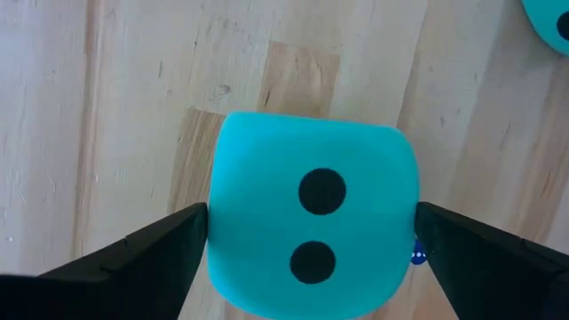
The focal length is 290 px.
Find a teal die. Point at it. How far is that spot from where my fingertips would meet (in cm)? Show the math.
Where the fingertips would meet: at (313, 212), depth ≈ 11.0 cm
Teal die: at (315, 191), depth ≈ 10.3 cm
Ahead = object depth - fingertip depth = 10.3 - 11.0 = -0.7 cm
Right of the fingertips ≈ 0.0 cm
Down from the fingertips ≈ -0.9 cm
Total distance = √(ahead² + right² + down²) = √((-0.7)² + 0.0² + (-0.9)²) = 1.1 cm
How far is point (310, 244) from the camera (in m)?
0.105
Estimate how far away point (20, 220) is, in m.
0.176
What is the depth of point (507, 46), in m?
0.173
